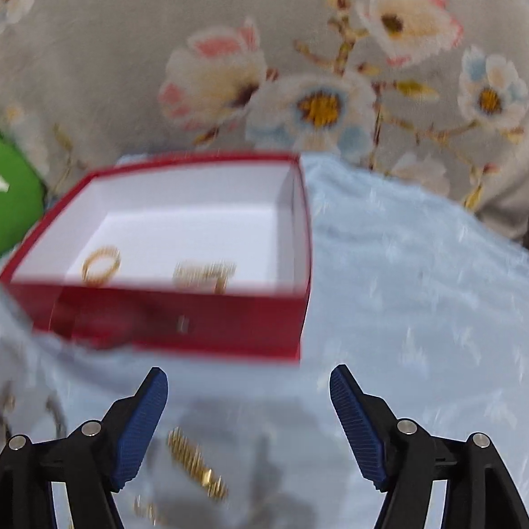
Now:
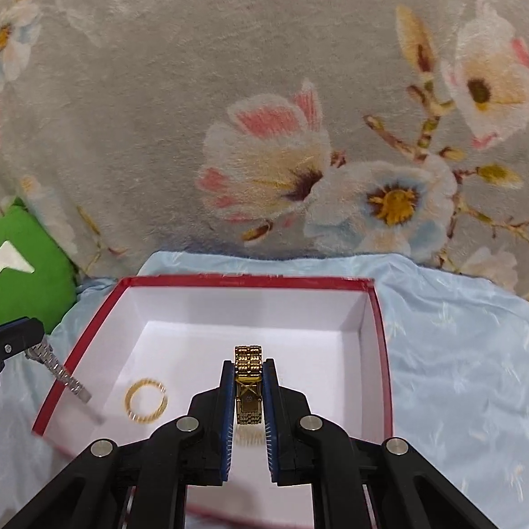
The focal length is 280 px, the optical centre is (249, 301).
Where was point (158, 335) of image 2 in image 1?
[115, 227]
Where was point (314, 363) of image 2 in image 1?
[251, 229]
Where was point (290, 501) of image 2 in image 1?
hidden
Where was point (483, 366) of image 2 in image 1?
[414, 243]
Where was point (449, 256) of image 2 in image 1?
[377, 160]
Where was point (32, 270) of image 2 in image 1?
[7, 187]
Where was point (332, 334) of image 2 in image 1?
[268, 211]
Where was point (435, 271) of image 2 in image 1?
[366, 174]
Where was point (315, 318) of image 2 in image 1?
[251, 193]
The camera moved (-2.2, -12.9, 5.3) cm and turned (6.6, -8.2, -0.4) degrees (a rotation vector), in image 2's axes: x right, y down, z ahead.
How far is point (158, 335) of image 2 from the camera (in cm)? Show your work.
In image 1: (115, 227)
Lens distortion: too large to triangulate
Depth by eye ≈ 39.7 cm
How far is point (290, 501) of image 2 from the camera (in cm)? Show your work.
In image 1: hidden, so can't triangulate
Depth by eye ≈ 21.6 cm
